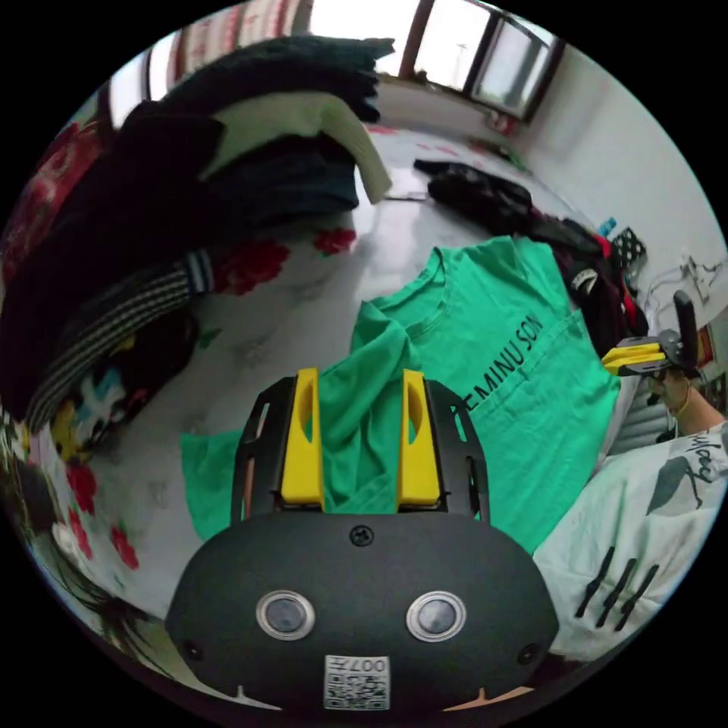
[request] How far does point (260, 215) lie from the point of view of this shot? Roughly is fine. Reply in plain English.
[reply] Relative to the camera, point (260, 215) sits at a depth of 275 mm.
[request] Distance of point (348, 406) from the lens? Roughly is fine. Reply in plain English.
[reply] The distance between the lens and point (348, 406) is 235 mm.
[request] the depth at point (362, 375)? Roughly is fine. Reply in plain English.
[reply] Point (362, 375) appears at a camera distance of 241 mm.
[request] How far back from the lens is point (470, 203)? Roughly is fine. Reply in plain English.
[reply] Point (470, 203) has a depth from the camera of 391 mm.
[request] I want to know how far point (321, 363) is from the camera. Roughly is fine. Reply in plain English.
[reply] Relative to the camera, point (321, 363) sits at a depth of 263 mm.
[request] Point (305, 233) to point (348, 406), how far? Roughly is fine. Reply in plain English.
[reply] The 3D distance between point (305, 233) and point (348, 406) comes to 333 mm.
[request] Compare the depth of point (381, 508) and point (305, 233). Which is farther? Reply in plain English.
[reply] Of the two, point (381, 508) and point (305, 233), the farther is point (305, 233).
